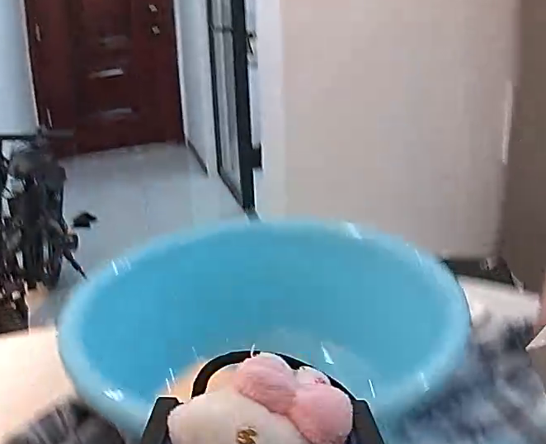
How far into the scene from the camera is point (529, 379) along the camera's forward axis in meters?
0.430

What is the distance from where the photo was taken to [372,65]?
1.628 m

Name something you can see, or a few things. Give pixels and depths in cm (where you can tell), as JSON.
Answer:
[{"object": "blue basin", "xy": [259, 318], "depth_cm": 50.2}, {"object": "bicycle", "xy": [20, 219]}]

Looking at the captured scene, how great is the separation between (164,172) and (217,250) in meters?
3.164

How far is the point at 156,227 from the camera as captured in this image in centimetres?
268.7

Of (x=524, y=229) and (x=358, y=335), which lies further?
(x=524, y=229)

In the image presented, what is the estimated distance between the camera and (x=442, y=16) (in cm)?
162.3

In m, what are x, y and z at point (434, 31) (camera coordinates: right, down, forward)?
(0.565, -0.680, 1.638)

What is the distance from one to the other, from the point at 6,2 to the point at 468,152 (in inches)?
115.58

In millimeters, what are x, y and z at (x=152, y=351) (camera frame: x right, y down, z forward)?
(-108, 115, 435)

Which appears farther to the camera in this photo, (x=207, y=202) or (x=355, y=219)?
(x=207, y=202)

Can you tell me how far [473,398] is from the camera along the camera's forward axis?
0.410 metres

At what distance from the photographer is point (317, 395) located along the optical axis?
104mm

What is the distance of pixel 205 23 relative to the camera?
3067 mm

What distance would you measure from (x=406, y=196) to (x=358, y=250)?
1452mm

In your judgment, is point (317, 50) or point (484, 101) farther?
point (484, 101)

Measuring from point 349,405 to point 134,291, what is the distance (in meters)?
0.357

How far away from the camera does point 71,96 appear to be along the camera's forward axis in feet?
12.227
